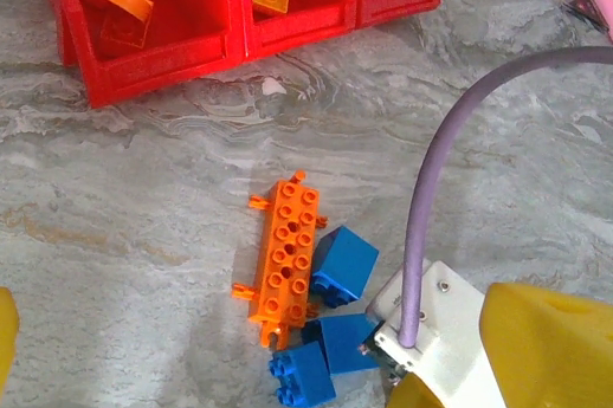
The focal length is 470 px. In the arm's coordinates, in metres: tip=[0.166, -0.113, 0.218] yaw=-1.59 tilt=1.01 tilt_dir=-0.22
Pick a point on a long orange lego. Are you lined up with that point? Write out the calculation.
Long orange lego: at (279, 308)
Going straight down, the gripper lands at: (136, 372)
Error right in the image: about 0.080 m
Error up in the image: about 0.037 m
Image right, in the arm's axes = (cos(yaw), sin(yaw)) = (cos(-1.59), sin(-1.59)) = (-0.019, -1.000)
Image up, in the arm's axes = (-sin(yaw), cos(yaw)) = (1.000, -0.019)
Move = error right * image right + error up * image up = 0.080 * (-0.019, -1.000) + 0.037 * (1.000, -0.019) = (0.035, -0.081) m
Goal = tip + move = (0.166, -0.113) + (0.035, -0.081) = (0.201, -0.194) m
Distance to move = sqrt(0.035^2 + (-0.081)^2) = 0.088 m
Lined up (within 0.02 m)? 0.088 >= 0.02, so no
